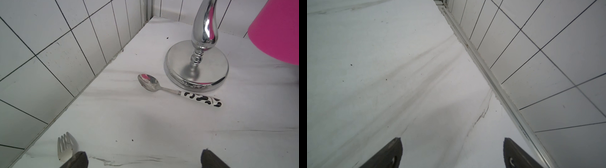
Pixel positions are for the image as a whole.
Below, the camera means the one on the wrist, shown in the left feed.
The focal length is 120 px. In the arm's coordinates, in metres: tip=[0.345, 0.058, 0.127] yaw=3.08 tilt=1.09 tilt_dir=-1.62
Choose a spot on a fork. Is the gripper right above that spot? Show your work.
Fork: pixel (64, 148)
Going straight down, the gripper lands at: (141, 167)
Offset right in the image ~ -0.140 m
Offset up in the image ~ 0.028 m
Image right, in the arm's axes = (cos(yaw), sin(yaw)) = (cos(3.08), sin(3.08)) = (-0.998, 0.062)
Image up, in the arm's axes = (-sin(yaw), cos(yaw)) = (-0.062, -0.998)
Move = offset right * image right + offset up * image up = -0.140 * (-0.998, 0.062) + 0.028 * (-0.062, -0.998) = (0.138, -0.037) m
Goal = tip + move = (0.345, 0.058) + (0.138, -0.037) = (0.483, 0.021) m
Distance to move = sqrt(0.138**2 + (-0.037)**2) = 0.143 m
Lined up (within 0.02 m)? 0.143 >= 0.02, so no
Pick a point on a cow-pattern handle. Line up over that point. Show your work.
Cow-pattern handle: pixel (197, 97)
Going straight down, the gripper lands at: (141, 167)
Offset right in the image ~ 0.119 m
Offset up in the image ~ 0.116 m
Image right, in the arm's axes = (cos(yaw), sin(yaw)) = (cos(3.08), sin(3.08)) = (-0.998, 0.062)
Image up, in the arm's axes = (-sin(yaw), cos(yaw)) = (-0.062, -0.998)
Move = offset right * image right + offset up * image up = 0.119 * (-0.998, 0.062) + 0.116 * (-0.062, -0.998) = (-0.126, -0.108) m
Goal = tip + move = (0.345, 0.058) + (-0.126, -0.108) = (0.219, -0.050) m
Distance to move = sqrt((-0.126)**2 + (-0.108)**2) = 0.166 m
Lined up already (within 0.02 m)? 0.166 >= 0.02, so no
